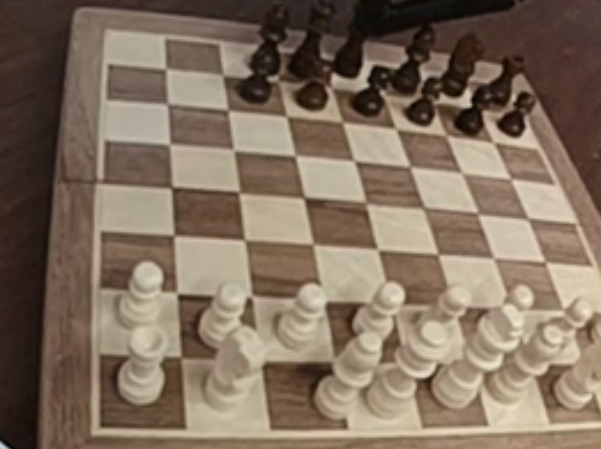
(1) Give the depth of pixel column 450, row 104 relative to the camera. Report lengths in cm.
Solution: 44.9 cm
(2) dist pixel column 37, row 208 to pixel column 77, row 224 (cm)?
Solution: 4.5 cm
(3) how far apart pixel column 397, row 238 and pixel column 61, row 404
Report lengths in cm.
Solution: 17.2 cm
(4) Which one is deeper in the image, pixel column 565, row 58 or pixel column 37, row 208?
Solution: pixel column 565, row 58
(5) From the camera, how far is pixel column 61, row 404 (cm)?
Solution: 25.8 cm
(6) What's the depth to pixel column 256, row 309 (cm)?
Solution: 30.9 cm
(7) Camera-to-pixel column 77, row 224 range (cm)?
Solution: 31.2 cm
(8) i need the depth for pixel column 397, row 238
Report lengths in cm.
Solution: 35.7 cm
